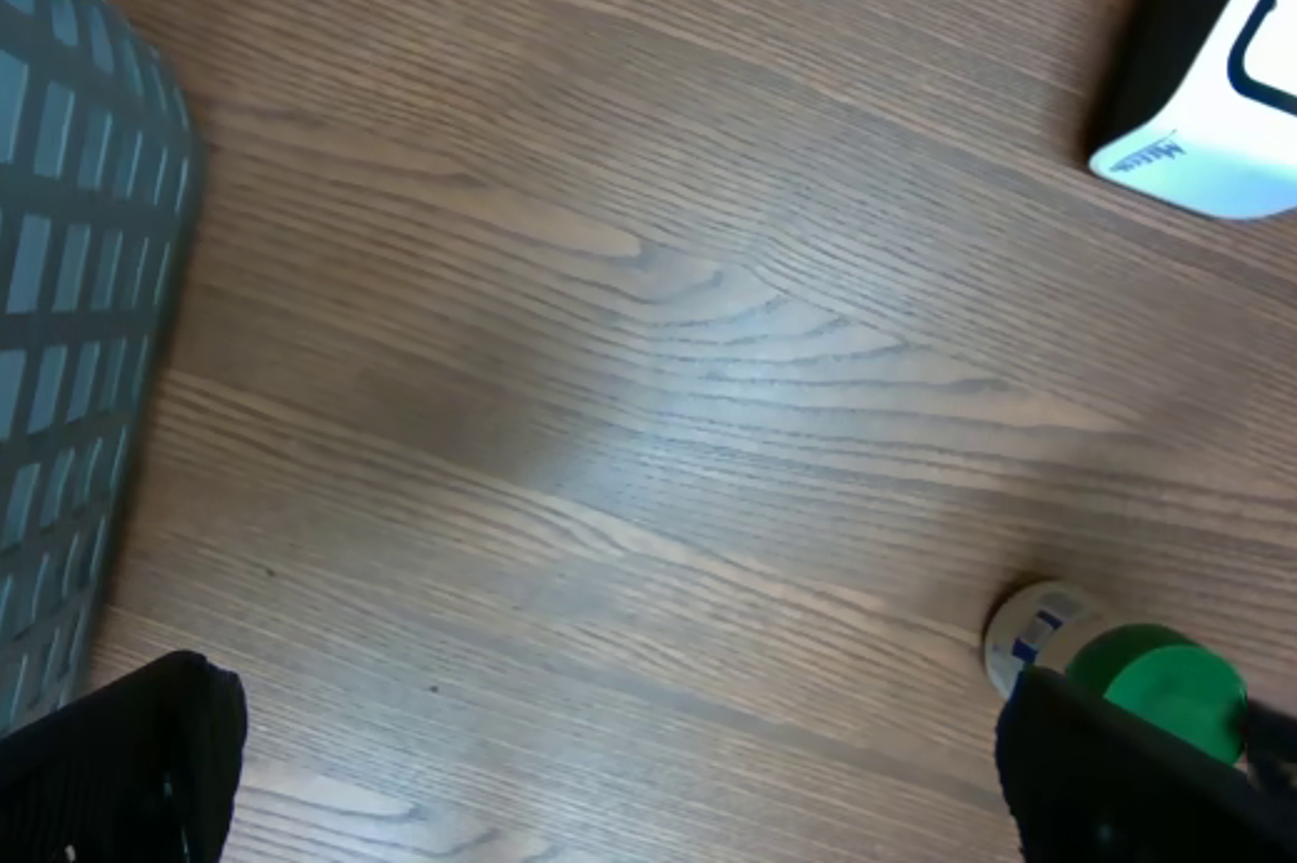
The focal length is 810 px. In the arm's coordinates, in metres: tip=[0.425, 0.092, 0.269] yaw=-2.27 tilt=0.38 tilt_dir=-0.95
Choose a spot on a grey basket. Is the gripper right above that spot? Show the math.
Grey basket: at (6, 155)
Going straight down, the gripper lands at: (550, 436)
Error right in the image ~ -0.131 m
Error up in the image ~ 0.084 m
Image right, in the arm's axes = (cos(yaw), sin(yaw)) = (cos(-2.27), sin(-2.27)) = (-0.644, -0.765)
Image up, in the arm's axes = (-sin(yaw), cos(yaw)) = (0.765, -0.644)
Move = error right * image right + error up * image up = -0.131 * (-0.644, -0.765) + 0.084 * (0.765, -0.644) = (0.149, 0.046) m
New position = tip + move = (0.425, 0.092) + (0.149, 0.046) = (0.574, 0.138) m
Length of the move = sqrt(0.149**2 + 0.046**2) = 0.156 m
Lined up (within 0.02 m)? 0.156 >= 0.02, so no
